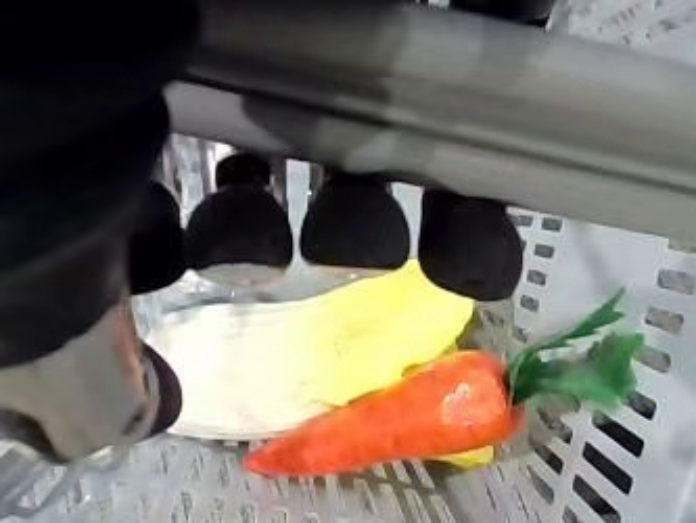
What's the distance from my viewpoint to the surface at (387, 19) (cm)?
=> It's about 7.6 cm away.
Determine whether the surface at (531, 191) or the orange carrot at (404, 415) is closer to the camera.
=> The nearer one is the surface at (531, 191).
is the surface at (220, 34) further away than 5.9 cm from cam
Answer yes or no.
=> yes
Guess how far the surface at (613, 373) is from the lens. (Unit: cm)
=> The surface at (613, 373) sits about 26.4 cm away.
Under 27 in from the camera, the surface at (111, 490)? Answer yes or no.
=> yes
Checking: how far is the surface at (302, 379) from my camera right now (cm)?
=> 35.0 cm or so.
